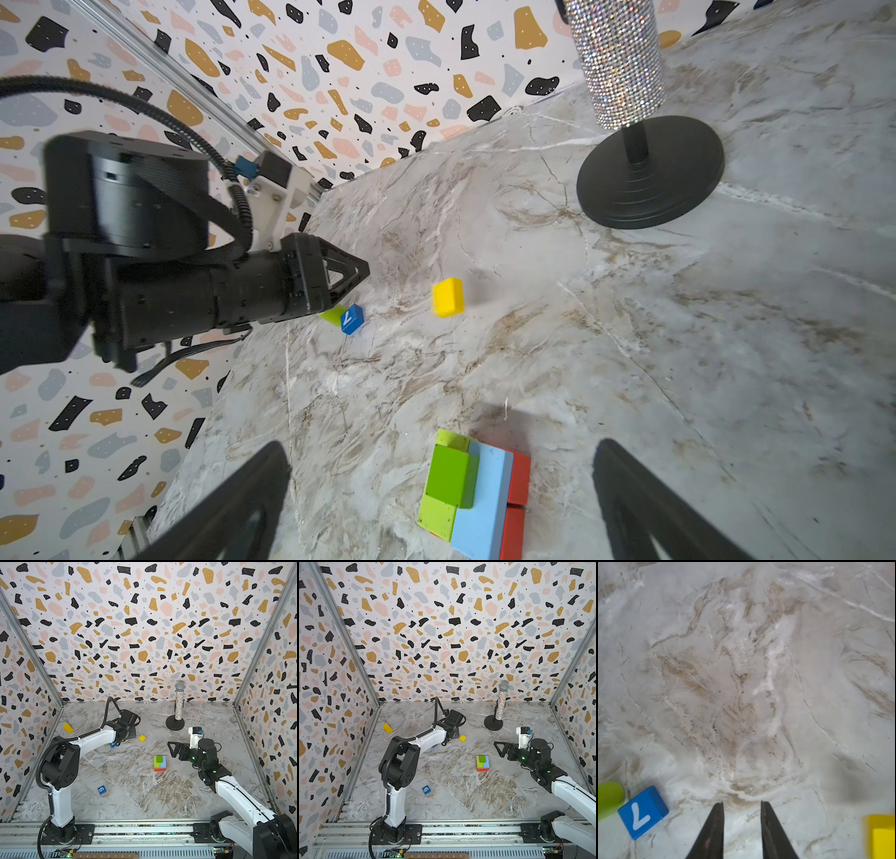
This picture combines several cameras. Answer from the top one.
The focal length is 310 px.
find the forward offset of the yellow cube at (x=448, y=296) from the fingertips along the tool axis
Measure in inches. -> The yellow cube at (x=448, y=296) is 8.7 inches ahead.
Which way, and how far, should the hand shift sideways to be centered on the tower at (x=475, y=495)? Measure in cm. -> 2.4 centimetres right, more or less.
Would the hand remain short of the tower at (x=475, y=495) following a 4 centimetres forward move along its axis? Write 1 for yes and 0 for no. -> 1
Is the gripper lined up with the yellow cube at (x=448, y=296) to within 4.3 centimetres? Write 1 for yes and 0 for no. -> 0
